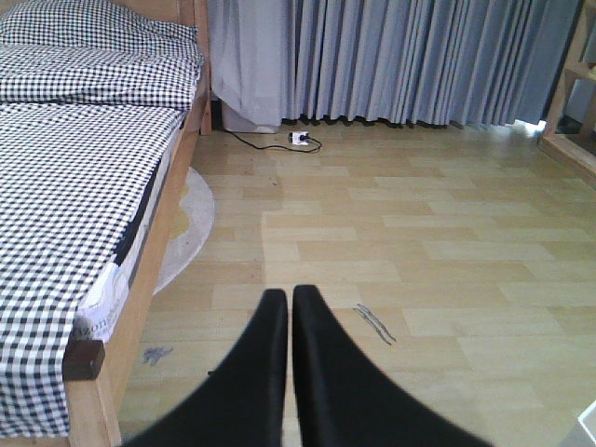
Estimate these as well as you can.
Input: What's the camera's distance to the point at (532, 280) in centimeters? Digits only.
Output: 166
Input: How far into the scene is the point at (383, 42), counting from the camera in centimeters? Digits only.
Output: 268
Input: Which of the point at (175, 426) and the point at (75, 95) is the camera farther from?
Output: point at (75, 95)
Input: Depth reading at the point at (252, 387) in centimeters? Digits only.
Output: 7
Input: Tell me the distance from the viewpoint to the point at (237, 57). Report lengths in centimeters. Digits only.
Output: 225
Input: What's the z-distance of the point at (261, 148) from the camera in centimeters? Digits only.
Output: 256
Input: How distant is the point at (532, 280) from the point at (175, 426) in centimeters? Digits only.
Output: 185
